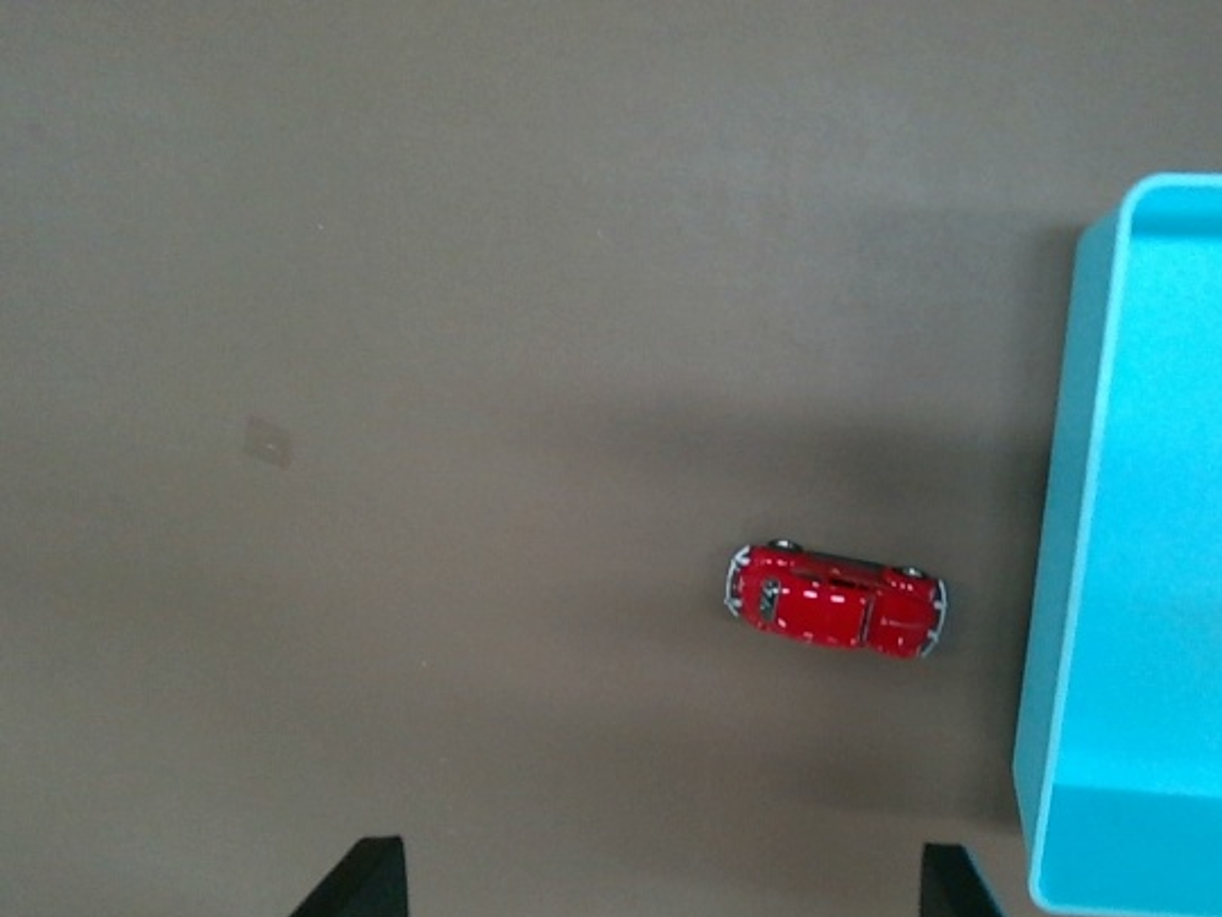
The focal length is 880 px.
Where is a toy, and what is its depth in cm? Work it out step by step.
Position in the image: (833, 603)
Opposite edges: (727, 578), (942, 624)
Size in the image = sqrt((942 - 727)^2 + (624 - 578)^2) = 220 px
Actual size: about 11.5 cm
Distance from the camera = focal length * actual size / size in the image = 880 * 11.5 / 220 = 46.0 cm
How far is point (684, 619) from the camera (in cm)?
49.3
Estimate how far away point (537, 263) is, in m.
0.450
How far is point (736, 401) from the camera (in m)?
0.457
